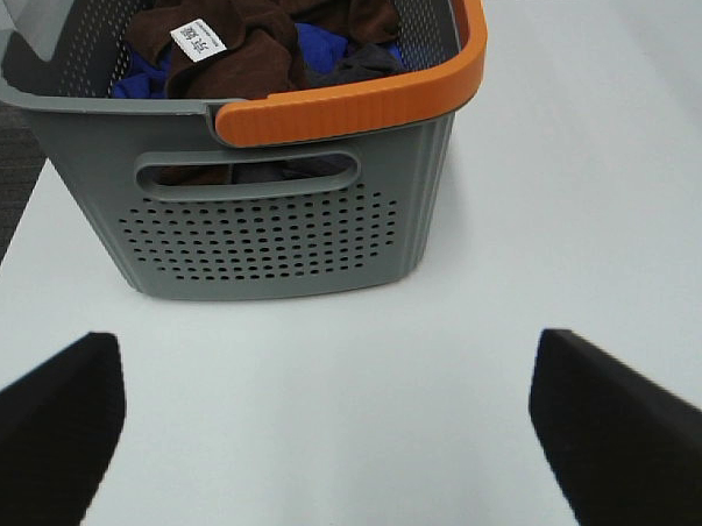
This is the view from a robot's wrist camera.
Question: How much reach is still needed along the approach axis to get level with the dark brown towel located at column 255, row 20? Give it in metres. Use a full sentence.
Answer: Projected onto the approach axis, the distance from the fingertips to the dark brown towel located at column 255, row 20 comes to 0.360 metres.

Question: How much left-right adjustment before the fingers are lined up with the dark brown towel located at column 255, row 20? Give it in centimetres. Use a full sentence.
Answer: Taken left-right from the claw, the dark brown towel located at column 255, row 20 is located 4.9 centimetres to the left.

